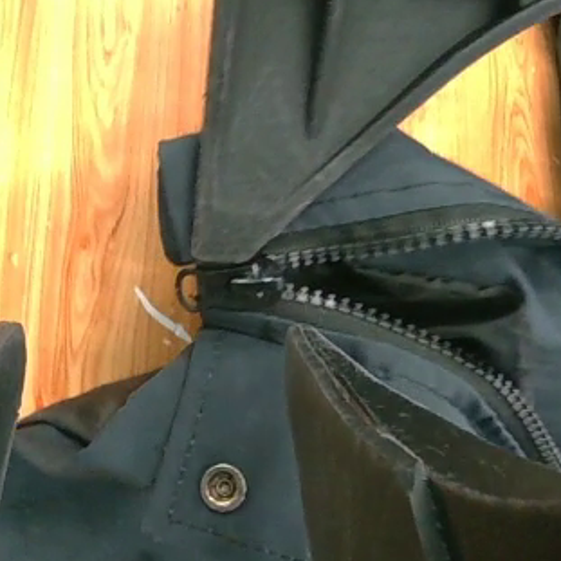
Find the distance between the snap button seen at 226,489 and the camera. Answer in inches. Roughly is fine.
~7 in

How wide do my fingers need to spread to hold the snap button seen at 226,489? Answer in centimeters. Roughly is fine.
~1 cm

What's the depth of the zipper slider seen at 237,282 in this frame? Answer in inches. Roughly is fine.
~6 in

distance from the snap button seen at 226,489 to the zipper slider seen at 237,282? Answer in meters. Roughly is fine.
~0.05 m

